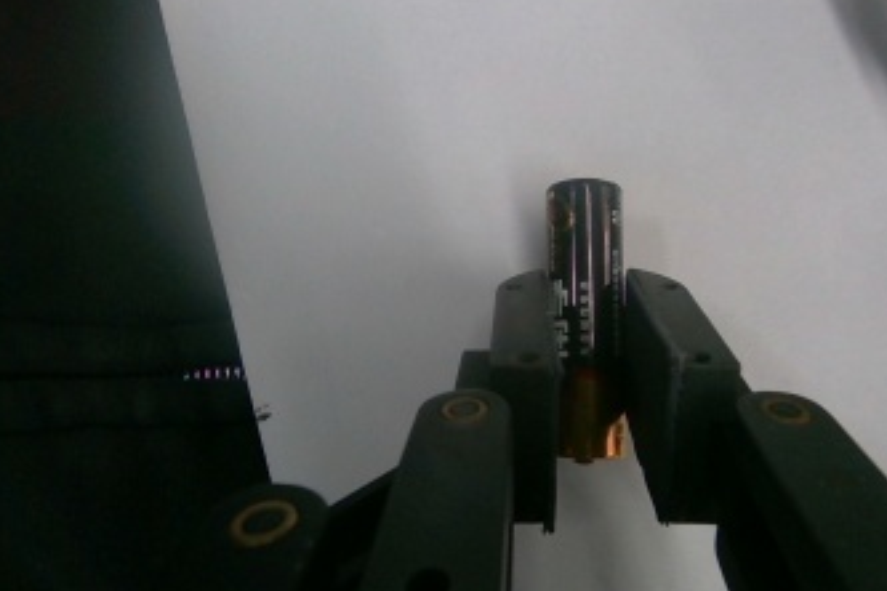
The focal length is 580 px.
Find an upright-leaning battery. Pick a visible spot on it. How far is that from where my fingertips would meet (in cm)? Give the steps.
Where the fingertips would meet: pixel (577, 328), depth ≈ 11.2 cm
Upright-leaning battery: pixel (584, 200), depth ≈ 9.4 cm
Ahead = object depth - fingertip depth = 9.4 - 11.2 = -1.8 cm
Right of the fingertips ≈ 0.0 cm
Down from the fingertips ≈ -2.2 cm
Total distance = √(ahead² + right² + down²) = √((-1.8)² + 0.0² + (-2.2)²) = 2.8 cm
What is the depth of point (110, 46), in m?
0.131
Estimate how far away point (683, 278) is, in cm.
12.2
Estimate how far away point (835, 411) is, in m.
0.119
